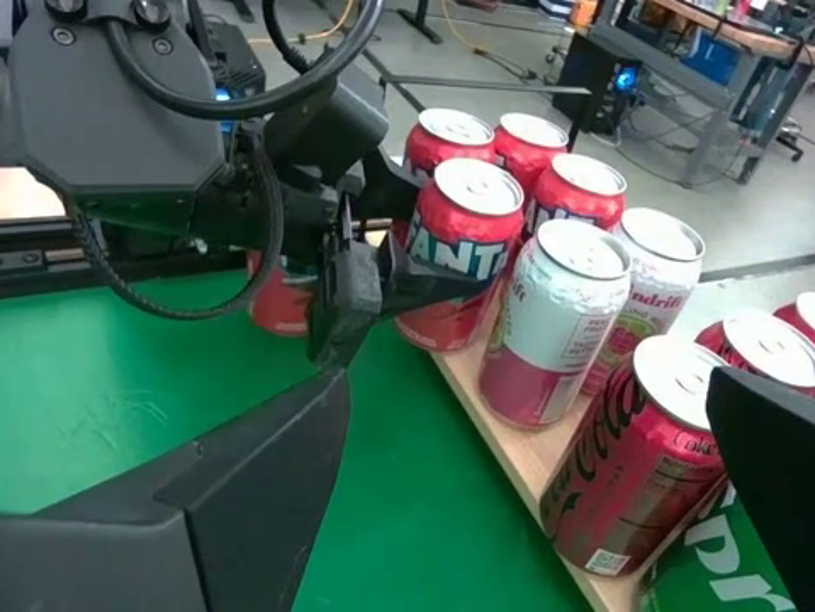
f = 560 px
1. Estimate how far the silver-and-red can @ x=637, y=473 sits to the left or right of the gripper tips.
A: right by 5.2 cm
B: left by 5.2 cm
A: right by 5.2 cm
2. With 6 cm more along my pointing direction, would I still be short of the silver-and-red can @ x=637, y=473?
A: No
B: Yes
B: Yes
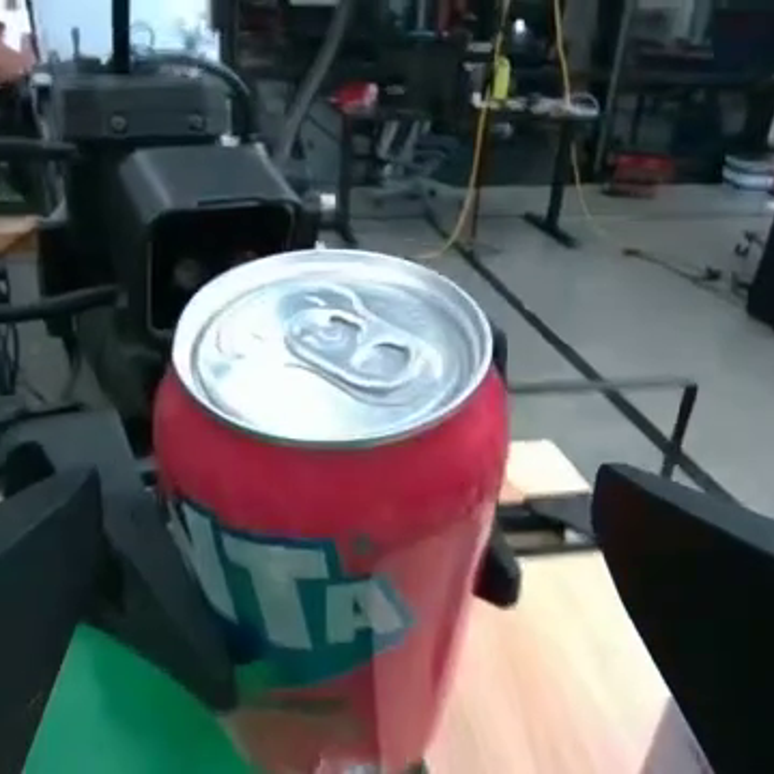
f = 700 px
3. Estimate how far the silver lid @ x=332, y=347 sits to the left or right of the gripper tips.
left by 0.5 cm
